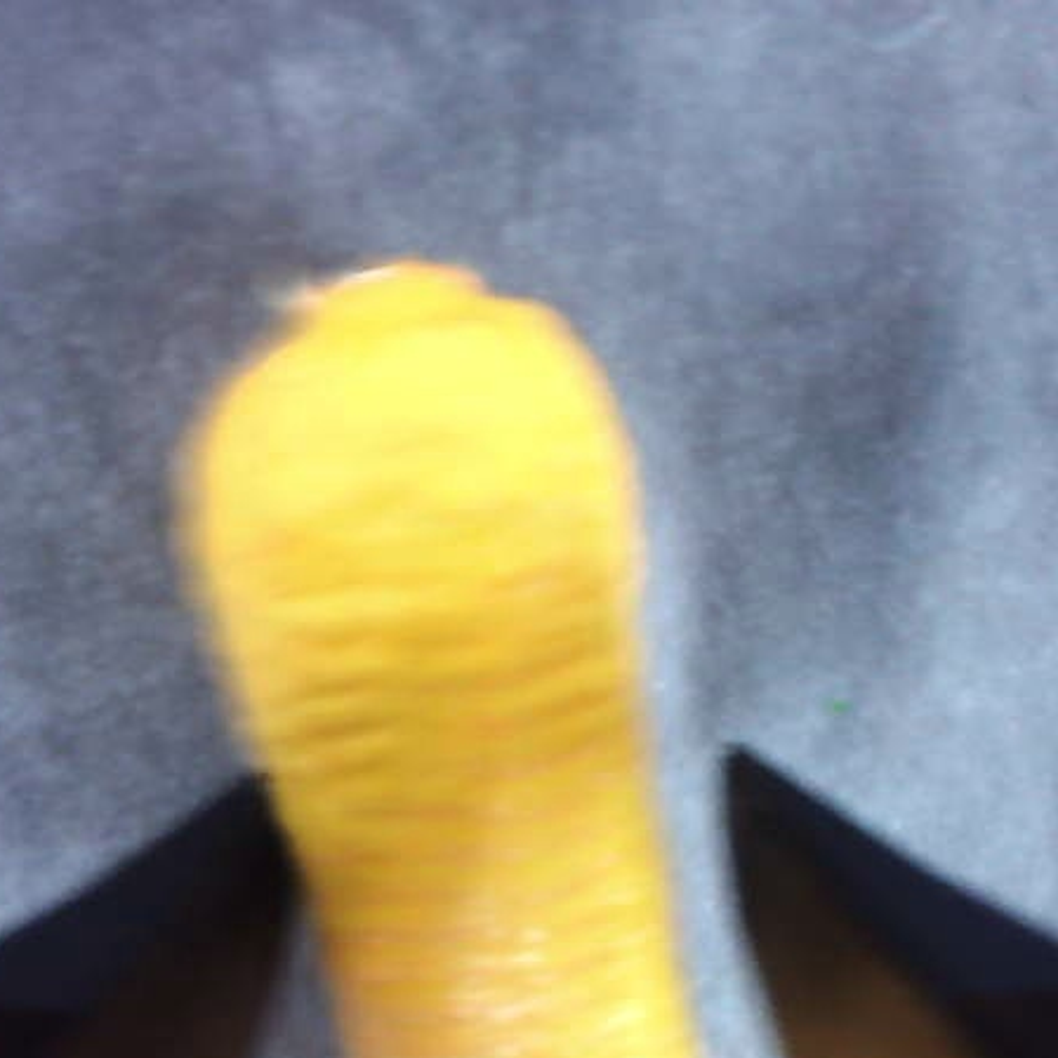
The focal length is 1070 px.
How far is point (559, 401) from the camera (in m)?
0.11
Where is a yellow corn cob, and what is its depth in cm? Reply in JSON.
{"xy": [413, 543], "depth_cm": 10.0}
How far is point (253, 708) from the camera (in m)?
0.11
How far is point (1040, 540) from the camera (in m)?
0.14
